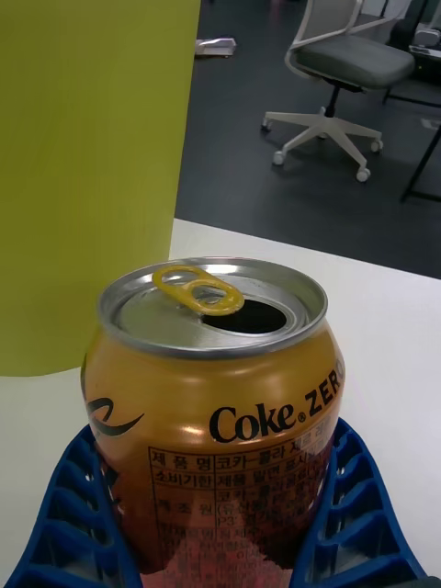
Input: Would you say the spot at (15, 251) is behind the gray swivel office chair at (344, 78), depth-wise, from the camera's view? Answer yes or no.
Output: no
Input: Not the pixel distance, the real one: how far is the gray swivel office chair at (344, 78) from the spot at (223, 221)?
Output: about 842 millimeters
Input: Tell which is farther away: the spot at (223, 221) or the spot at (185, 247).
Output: the spot at (223, 221)
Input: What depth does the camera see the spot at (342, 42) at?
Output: about 1657 millimeters
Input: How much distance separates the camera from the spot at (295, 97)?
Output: about 2633 millimeters
